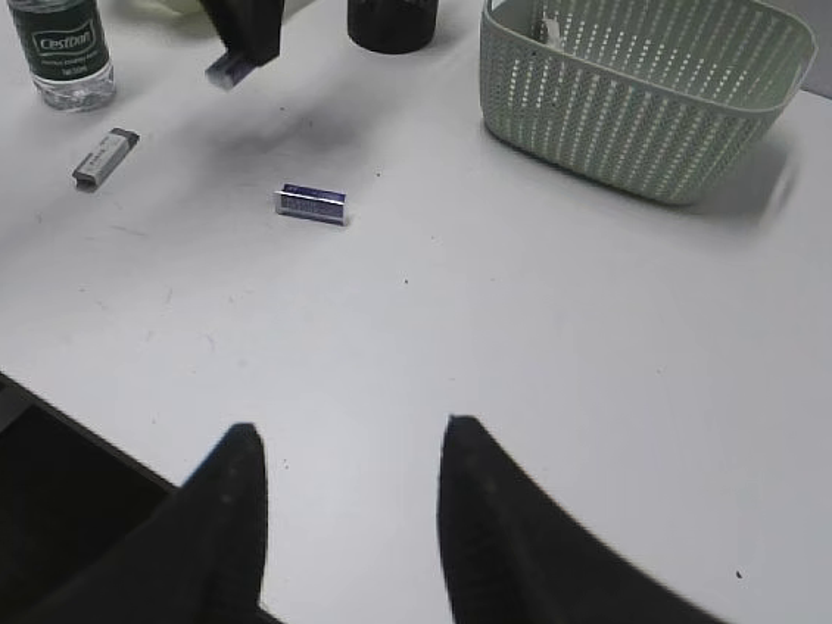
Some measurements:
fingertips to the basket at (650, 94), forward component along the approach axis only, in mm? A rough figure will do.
348 millimeters

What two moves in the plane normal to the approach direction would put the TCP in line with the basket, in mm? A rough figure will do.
182 millimeters to the right, 19 millimeters up

